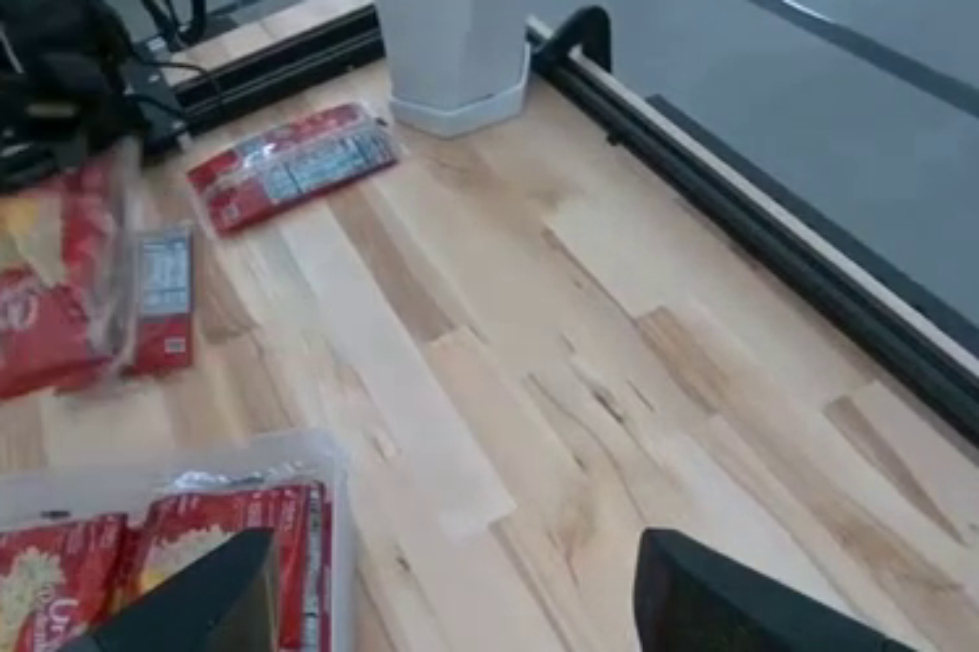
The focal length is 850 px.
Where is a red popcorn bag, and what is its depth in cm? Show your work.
Pixel: (288, 165)
Opposite edges: (202, 202), (382, 125)
Size in pixels = sqrt((382 - 202)**2 + (202 - 125)**2) = 196 px
Physical size ~ 17.3 cm
Depth = focal length * physical size / size in pixels = 850 * 17.3 / 196 = 75.0 cm
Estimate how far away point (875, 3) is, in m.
2.41
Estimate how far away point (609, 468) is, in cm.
48.5
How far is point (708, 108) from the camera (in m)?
2.27
